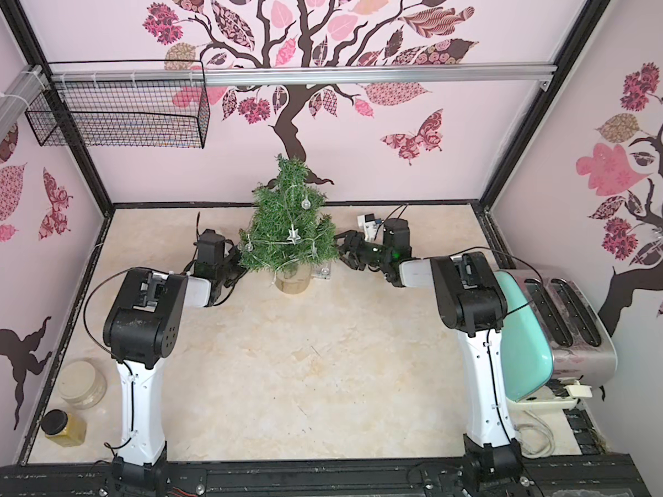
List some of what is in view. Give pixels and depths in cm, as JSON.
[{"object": "clear battery box", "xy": [323, 275], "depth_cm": 105.9}, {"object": "black wire basket", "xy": [144, 113], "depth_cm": 81.7}]
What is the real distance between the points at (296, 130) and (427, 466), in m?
0.844
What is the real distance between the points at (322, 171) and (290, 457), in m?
0.778
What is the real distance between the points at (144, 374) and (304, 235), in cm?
41.6
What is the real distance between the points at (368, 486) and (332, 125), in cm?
85.1
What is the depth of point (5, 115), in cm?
77.3
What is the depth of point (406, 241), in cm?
93.7
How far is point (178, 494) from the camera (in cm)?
73.8
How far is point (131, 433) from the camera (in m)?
0.624
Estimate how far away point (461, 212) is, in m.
1.223
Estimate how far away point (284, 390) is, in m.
0.879
